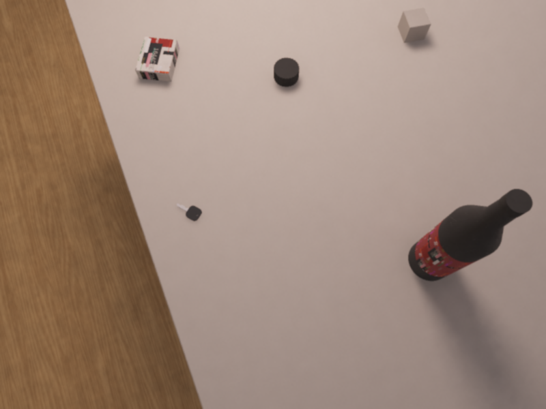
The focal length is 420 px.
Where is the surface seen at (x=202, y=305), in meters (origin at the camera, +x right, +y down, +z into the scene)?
(-0.123, 0.176, 0.741)

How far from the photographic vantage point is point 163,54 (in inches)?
35.16

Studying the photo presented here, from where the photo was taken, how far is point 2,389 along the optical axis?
4.739 feet

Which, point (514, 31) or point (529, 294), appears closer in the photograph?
point (529, 294)

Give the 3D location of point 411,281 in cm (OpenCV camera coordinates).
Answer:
(24.7, 13.8, 75.4)

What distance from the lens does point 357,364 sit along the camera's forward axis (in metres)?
0.706

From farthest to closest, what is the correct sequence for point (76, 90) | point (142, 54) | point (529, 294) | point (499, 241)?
1. point (76, 90)
2. point (142, 54)
3. point (529, 294)
4. point (499, 241)

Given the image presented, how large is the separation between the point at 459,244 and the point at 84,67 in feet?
6.079

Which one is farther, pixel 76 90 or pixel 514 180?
pixel 76 90

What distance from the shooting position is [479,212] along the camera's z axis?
550mm

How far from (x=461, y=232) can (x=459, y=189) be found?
27.4cm

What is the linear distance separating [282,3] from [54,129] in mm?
1259

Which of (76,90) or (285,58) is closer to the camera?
(285,58)

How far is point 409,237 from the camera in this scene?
782mm

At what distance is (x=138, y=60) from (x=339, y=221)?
21.04 inches

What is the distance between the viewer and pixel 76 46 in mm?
1951

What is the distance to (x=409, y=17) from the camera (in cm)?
90.3

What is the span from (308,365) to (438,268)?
265 mm

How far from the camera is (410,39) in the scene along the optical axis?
929 mm

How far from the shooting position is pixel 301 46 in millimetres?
935

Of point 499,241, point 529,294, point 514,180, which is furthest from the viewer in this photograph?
point 514,180

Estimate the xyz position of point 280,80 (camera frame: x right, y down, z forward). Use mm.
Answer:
(15, -258, 884)

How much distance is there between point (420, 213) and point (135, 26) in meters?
0.739
